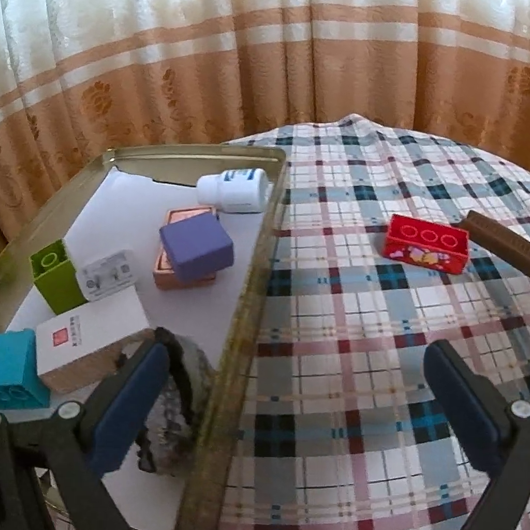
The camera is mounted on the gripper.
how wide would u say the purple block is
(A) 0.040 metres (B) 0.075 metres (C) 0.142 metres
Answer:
(A)
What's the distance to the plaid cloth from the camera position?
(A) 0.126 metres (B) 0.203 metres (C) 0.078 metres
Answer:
(A)
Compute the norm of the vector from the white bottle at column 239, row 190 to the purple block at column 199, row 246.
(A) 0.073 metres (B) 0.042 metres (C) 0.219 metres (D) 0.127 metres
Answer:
(A)
